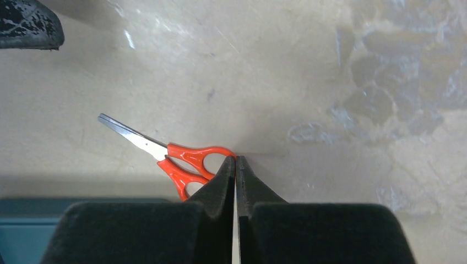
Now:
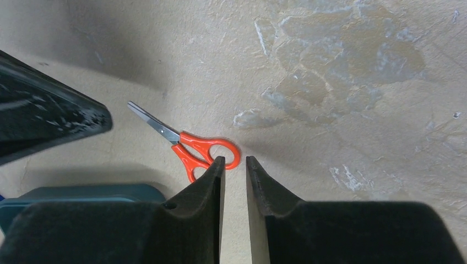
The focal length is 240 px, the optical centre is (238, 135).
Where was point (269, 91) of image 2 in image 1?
[334, 105]
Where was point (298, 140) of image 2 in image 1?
[352, 159]
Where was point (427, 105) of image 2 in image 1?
out of view
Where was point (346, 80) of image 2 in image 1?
[413, 102]
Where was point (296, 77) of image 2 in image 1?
[365, 94]
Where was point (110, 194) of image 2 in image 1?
hidden
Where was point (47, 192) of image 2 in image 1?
[22, 207]
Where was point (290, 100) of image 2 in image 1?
[353, 117]
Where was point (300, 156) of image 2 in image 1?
[351, 175]
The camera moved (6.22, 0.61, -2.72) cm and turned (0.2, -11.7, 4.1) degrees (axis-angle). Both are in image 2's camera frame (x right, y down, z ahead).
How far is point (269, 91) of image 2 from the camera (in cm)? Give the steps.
In image 1: (334, 105)
Lens distortion: small
With the camera's turn undone = (334, 105) rotated by (-0.2, 11.7, -4.1) degrees = (394, 93)
Shift in x = 394 − 269 = 125 px
Pixels from centre = 394 − 238 = 156 px
Depth = (focal length × move right − pixels from centre × move ahead) / shift = (240 × 6.22 − 156 × (-2.72)) / 125 = (1492.8 − (-424.32)) / 125 = 1917.12 / 125 = 15.3 cm
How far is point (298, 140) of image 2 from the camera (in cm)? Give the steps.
In image 1: (352, 159)
Lens distortion: small
With the camera's turn undone = (352, 159) rotated by (-0.2, 11.7, -4.1) degrees = (421, 152)
Shift in x = 421 − 298 = 123 px
Pixels from centre = 421 − 238 = 183 px
Depth = (focal length × move right − pixels from centre × move ahead) / shift = (240 × 6.22 − 183 × (-2.72)) / 123 = (1492.8 − (-497.76)) / 123 = 1990.56 / 123 = 16.2 cm
